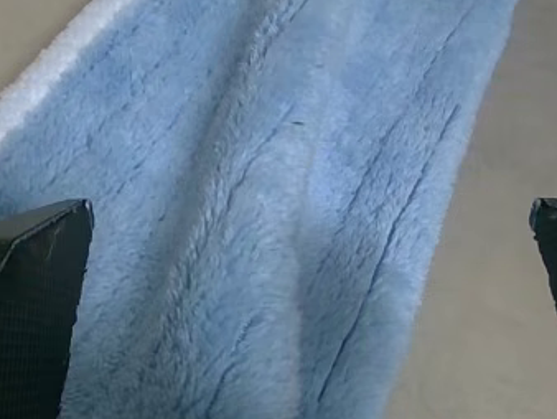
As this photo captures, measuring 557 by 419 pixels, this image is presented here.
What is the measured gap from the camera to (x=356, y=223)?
148 millimetres

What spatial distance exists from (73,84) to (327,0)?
7.0 centimetres

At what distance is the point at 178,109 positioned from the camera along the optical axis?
0.481 feet

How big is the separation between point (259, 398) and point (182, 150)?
0.06m

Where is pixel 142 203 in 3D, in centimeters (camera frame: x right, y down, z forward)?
(-2.7, -0.1, 12.9)

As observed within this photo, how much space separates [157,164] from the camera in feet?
0.45

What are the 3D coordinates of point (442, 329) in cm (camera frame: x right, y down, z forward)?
(3.6, 2.6, 14.8)

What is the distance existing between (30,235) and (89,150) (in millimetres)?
58

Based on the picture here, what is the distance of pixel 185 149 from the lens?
14.0 cm

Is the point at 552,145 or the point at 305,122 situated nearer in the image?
the point at 305,122

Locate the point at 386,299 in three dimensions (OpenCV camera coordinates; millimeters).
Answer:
(23, 19, 143)

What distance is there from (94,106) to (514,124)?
126 mm

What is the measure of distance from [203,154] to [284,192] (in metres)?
0.02

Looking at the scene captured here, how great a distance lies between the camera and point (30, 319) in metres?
0.08

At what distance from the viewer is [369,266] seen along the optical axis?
0.14 metres

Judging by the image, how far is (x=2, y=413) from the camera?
70 mm

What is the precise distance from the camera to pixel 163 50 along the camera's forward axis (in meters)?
0.16

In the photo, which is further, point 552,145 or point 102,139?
point 552,145

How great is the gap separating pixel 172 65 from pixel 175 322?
0.07 m

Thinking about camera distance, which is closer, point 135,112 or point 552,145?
point 135,112

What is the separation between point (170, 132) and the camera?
14.2cm
